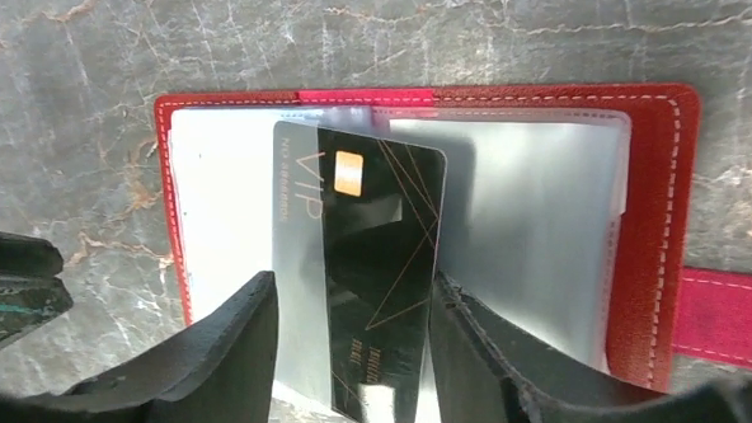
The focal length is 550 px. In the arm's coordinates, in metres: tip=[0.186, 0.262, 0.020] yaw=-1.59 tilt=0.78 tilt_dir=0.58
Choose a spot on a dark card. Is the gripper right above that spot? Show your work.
Dark card: at (360, 183)
Going straight down, the gripper lands at: (361, 276)
Error right in the image: about 0.001 m
Error up in the image: about 0.026 m
Image right, in the arm's axes = (cos(yaw), sin(yaw)) = (cos(-1.59), sin(-1.59)) = (-0.019, -1.000)
Image up, in the arm's axes = (-sin(yaw), cos(yaw)) = (1.000, -0.019)
Move = error right * image right + error up * image up = 0.001 * (-0.019, -1.000) + 0.026 * (1.000, -0.019) = (0.026, -0.001) m
Target = tip + move = (0.186, 0.262) + (0.026, -0.001) = (0.212, 0.261) m
Length of the move = sqrt(0.026^2 + (-0.001)^2) = 0.026 m
Lined up (within 0.02 m)? 0.026 >= 0.02, so no
